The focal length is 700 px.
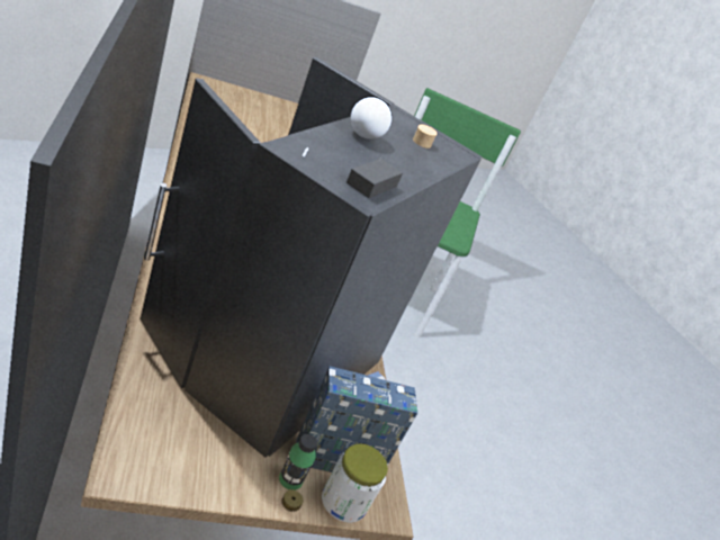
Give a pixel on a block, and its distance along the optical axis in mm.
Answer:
[374, 178], 1017 mm

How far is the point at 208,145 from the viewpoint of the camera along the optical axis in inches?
44.57

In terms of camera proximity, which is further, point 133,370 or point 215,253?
point 133,370

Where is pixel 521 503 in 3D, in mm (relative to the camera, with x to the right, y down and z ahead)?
(551, 797, 2398)

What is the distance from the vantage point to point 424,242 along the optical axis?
1.304 meters

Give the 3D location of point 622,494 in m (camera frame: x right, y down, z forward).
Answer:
(0.977, 0.835, 2.611)

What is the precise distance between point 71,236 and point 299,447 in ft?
1.638

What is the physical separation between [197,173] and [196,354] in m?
0.331

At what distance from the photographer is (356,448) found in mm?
1202

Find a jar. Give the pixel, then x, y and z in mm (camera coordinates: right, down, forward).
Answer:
(354, 483), at (-8, 353, 1162)

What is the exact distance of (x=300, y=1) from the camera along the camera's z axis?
2.366 meters

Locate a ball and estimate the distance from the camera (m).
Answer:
(370, 118), 1.139 m

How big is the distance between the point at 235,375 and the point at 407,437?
1347mm

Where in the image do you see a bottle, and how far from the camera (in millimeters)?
(298, 462), 1190 millimeters

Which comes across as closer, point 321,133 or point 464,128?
point 321,133

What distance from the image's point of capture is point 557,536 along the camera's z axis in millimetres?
2338

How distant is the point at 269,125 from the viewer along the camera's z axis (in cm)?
235.5

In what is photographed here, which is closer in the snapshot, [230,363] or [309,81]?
[230,363]

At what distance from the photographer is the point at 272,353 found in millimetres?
1166

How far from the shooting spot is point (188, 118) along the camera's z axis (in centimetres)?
117.2

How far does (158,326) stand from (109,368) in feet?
3.239
